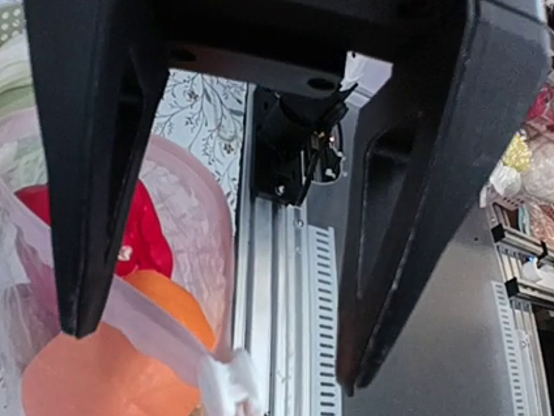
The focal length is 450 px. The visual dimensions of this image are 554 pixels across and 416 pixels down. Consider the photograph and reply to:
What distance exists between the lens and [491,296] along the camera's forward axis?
2.196 ft

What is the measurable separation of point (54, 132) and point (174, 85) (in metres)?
0.532

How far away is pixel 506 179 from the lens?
66.7 cm

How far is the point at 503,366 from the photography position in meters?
0.598

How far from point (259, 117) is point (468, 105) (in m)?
0.540

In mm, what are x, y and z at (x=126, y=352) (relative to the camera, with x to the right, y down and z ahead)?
(-47, 46, 130)

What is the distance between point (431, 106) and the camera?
79 mm

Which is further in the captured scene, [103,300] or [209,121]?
[209,121]

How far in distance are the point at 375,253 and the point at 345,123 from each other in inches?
24.24

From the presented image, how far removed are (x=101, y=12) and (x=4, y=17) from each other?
470 mm

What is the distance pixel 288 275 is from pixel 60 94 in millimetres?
441

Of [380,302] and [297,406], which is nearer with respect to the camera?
[380,302]

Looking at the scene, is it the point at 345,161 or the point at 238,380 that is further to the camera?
the point at 345,161

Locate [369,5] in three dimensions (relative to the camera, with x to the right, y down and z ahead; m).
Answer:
(0.018, -0.038, 0.079)

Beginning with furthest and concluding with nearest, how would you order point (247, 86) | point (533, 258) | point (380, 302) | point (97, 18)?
1. point (533, 258)
2. point (247, 86)
3. point (380, 302)
4. point (97, 18)

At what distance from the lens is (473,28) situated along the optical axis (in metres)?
0.068

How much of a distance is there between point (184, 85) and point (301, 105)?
0.175 meters

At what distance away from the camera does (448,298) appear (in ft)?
2.006

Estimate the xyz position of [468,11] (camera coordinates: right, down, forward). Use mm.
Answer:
(34, -34, 68)

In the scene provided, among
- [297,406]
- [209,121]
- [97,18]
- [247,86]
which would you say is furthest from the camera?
[247,86]

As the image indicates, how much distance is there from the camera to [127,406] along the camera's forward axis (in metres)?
0.127

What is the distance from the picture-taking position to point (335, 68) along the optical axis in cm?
11.3

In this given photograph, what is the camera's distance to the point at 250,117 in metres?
0.606
